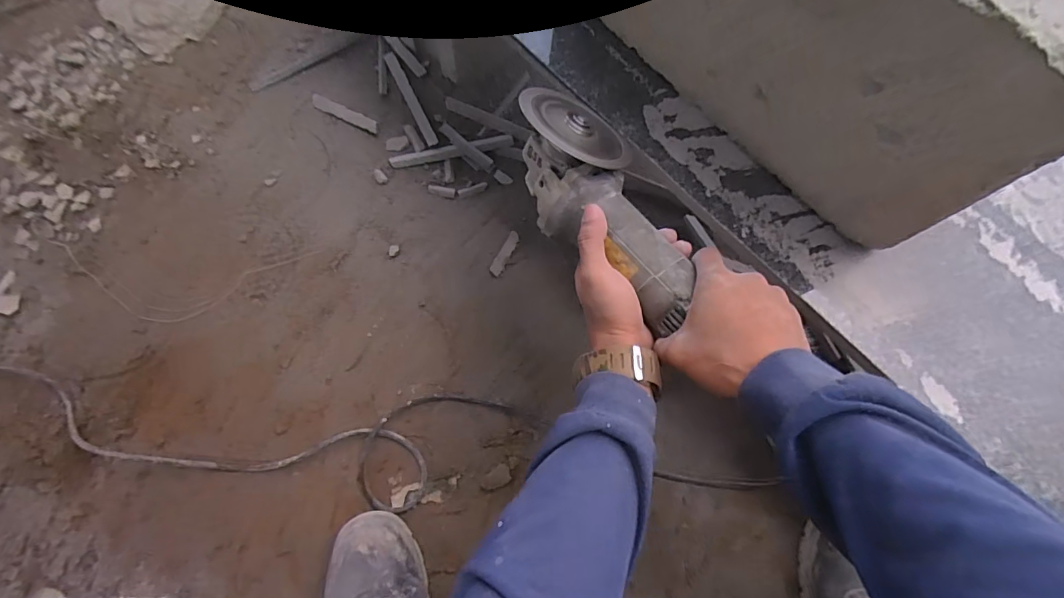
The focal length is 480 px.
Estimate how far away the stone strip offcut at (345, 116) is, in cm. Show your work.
Edge pixels: (311, 98), (377, 129)
True span ≈ 11.2 cm
Apparent span = √((377 − 311)² + (129 − 98)²) = 73 px
Distance = focal length × true span / apparent span = 480 × 11.2 / 73 = 73.6 cm
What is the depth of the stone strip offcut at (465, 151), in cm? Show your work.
Edge pixels: (439, 127), (491, 169)
True span ≈ 9.9 cm
Apparent span = √((491 − 439)² + (169 − 127)²) = 67 px
Distance = focal length × true span / apparent span = 480 × 9.9 / 67 = 70.9 cm
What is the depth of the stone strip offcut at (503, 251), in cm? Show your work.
Edge pixels: (516, 232), (492, 276)
True span ≈ 7.1 cm
Apparent span = √((516 − 492)² + (276 − 232)²) = 50 px
Distance = focal length × true span / apparent span = 480 × 7.1 / 50 = 68.2 cm
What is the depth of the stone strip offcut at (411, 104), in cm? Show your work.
Edge pixels: (387, 52), (433, 145)
True span ≈ 15.9 cm
Apparent span = √((433 − 387)² + (145 − 52)²) = 104 px
Distance = focal length × true span / apparent span = 480 × 15.9 / 104 = 73.4 cm
